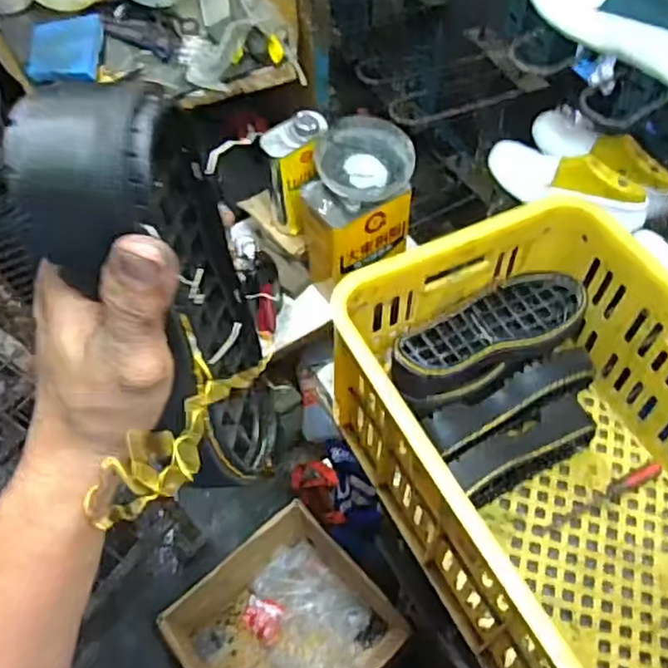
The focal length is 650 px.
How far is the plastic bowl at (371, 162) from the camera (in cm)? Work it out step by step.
Opposite edges: (314, 162), (416, 162)
Real size ~ 16.2 cm
Size in the image = 416 - 314 = 102 px
Distance from the camera = focal length * real size / size in the image = 650 * 16.2 / 102 = 103.2 cm
